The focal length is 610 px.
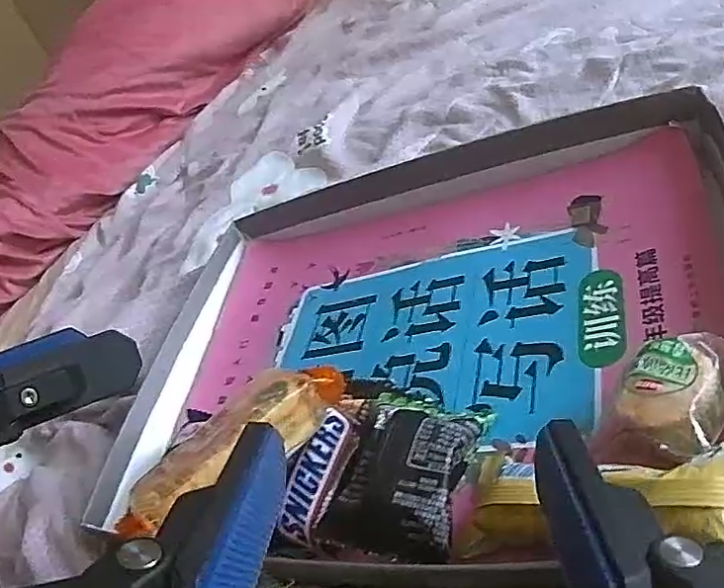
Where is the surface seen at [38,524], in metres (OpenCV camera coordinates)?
(-0.179, 0.126, 0.282)

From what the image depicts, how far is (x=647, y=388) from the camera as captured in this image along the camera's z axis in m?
0.166

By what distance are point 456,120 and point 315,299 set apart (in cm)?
18.8

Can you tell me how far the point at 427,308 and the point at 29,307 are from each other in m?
0.579

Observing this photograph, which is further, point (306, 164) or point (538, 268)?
point (306, 164)

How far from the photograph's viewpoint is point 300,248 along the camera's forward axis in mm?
387

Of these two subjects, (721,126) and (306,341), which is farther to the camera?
(306,341)

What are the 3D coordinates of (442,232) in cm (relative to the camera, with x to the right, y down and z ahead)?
(4.4, -3.3, 32.7)

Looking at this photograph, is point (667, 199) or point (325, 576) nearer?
point (325, 576)

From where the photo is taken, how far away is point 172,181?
0.665 m

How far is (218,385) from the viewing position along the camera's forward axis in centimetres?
33.4

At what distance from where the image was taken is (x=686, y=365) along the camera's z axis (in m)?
0.168

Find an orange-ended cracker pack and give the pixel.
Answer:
(225, 448)

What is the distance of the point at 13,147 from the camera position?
2.381 ft

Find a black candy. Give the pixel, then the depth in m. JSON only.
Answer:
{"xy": [412, 467], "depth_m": 0.200}

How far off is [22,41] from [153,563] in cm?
317.4

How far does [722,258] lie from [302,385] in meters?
0.174

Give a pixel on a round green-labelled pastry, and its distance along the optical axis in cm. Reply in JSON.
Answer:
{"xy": [670, 388], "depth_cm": 16.3}

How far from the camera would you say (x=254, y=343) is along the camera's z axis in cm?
34.5

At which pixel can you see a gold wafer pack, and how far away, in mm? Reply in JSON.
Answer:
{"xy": [699, 487], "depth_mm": 122}

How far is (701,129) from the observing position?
9.99 inches
